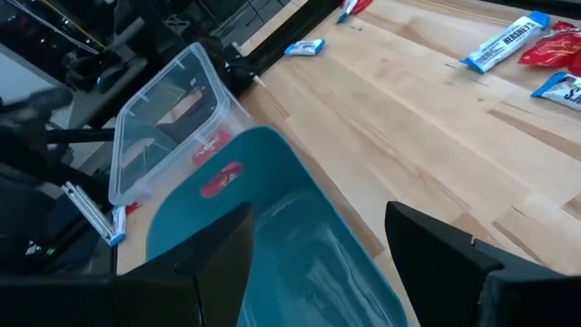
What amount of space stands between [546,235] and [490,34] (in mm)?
262

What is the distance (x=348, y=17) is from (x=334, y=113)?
239 mm

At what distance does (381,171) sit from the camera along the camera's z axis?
1.160ft

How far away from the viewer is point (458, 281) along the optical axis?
0.066 metres

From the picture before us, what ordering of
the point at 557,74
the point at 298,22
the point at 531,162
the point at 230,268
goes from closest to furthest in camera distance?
the point at 230,268
the point at 531,162
the point at 557,74
the point at 298,22

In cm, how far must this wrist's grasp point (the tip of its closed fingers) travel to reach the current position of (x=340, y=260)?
23.0

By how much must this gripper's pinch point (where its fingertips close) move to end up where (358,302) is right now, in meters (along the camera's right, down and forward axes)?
(0.050, 0.117, 0.178)

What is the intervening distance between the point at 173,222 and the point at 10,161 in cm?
40.8

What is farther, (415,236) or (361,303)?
(361,303)

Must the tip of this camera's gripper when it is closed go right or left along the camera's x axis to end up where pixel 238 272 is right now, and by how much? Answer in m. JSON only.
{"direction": "left", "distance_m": 0.027}

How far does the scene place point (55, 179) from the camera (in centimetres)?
57.0

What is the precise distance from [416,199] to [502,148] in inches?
3.84

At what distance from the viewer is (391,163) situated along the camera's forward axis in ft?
1.155

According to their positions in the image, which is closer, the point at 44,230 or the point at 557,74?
the point at 557,74

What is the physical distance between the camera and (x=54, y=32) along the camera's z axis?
268.2 cm

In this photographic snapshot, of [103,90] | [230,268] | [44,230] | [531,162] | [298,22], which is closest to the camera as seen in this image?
[230,268]

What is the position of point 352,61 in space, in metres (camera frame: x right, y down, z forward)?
(0.093, -0.170, 0.489)

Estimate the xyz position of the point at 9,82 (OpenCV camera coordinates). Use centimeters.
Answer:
(-259.1, -73.8, 263.9)

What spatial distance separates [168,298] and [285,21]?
2.273ft

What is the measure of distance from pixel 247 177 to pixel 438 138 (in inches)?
9.02

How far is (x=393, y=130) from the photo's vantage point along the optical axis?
0.376 m

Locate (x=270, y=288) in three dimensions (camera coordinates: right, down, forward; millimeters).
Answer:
(-30, 146, 345)

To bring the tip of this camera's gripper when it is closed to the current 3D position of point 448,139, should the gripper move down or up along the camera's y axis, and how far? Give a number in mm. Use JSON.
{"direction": "up", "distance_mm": 46}

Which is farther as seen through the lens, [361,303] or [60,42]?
[60,42]

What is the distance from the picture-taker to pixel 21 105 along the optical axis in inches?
13.17

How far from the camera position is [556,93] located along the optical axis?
28.6 centimetres

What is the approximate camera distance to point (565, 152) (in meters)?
0.264
